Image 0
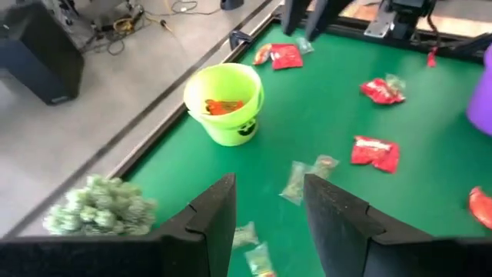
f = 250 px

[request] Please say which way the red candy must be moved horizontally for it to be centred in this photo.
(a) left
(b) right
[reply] a
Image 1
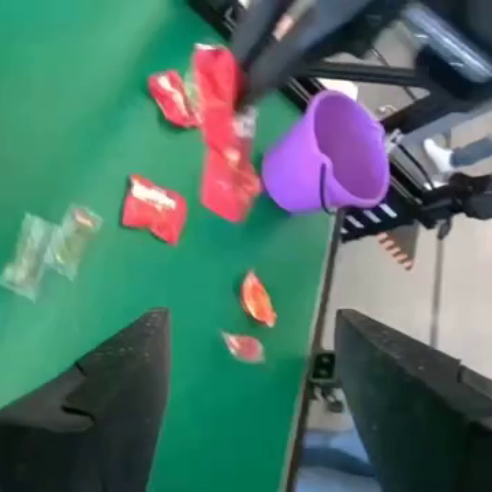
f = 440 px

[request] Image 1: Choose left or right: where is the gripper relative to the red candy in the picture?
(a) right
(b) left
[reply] a
